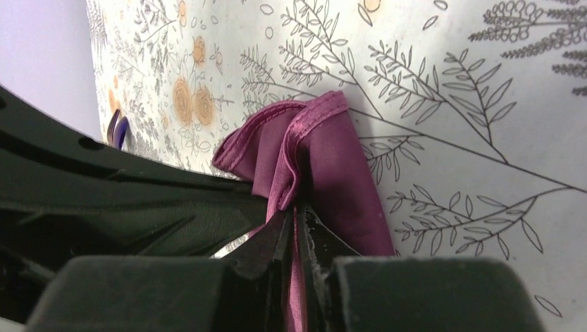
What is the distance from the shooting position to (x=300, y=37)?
0.139 metres

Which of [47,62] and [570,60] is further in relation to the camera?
[47,62]

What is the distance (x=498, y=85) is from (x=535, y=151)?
2.1cm

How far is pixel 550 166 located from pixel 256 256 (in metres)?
0.081

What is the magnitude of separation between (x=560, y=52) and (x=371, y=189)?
0.068m

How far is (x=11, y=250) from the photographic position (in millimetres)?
102

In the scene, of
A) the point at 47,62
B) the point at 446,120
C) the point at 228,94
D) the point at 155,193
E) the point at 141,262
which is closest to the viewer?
the point at 141,262

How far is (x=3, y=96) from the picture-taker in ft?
0.370

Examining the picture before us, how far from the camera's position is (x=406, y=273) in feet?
0.106

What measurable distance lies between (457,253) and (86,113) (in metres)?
0.685

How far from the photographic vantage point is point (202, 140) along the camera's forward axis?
0.785 feet

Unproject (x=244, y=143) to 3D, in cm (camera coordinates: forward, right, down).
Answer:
(14.5, -2.3, -1.1)

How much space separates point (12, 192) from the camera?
0.315 feet

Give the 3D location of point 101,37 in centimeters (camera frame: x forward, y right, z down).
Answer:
(44.0, -27.7, -18.6)

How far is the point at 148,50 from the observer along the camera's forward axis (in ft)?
0.975

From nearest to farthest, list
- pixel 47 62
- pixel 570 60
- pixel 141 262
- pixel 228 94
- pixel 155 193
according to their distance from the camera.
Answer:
pixel 141 262
pixel 570 60
pixel 155 193
pixel 228 94
pixel 47 62

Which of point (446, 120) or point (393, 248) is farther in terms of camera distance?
point (393, 248)

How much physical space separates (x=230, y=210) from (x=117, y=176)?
46 millimetres

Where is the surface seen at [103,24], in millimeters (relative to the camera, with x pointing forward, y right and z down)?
(415, -259, -193)

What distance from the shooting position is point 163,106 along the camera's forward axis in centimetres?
29.5

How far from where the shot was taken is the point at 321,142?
4.75 inches

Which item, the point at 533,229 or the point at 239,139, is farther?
the point at 239,139

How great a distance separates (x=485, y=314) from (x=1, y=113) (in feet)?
0.492
